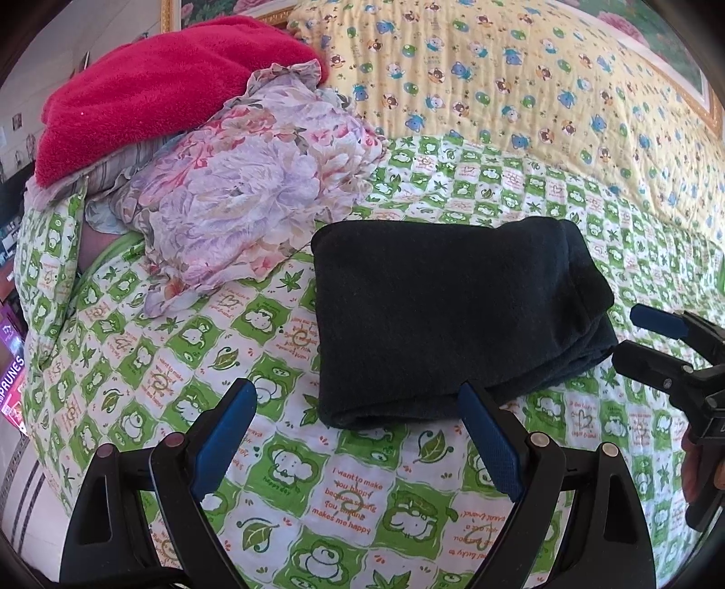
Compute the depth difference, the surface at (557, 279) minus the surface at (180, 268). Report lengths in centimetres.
roughly -7.6 centimeters
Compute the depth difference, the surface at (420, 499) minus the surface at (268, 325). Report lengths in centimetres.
roughly -9.4 centimeters
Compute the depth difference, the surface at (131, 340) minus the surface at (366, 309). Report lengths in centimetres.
roughly 3.6 centimeters
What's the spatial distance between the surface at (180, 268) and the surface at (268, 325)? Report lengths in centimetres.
roughly 12.7 centimeters
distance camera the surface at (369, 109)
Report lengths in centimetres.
roughly 42.9 centimeters
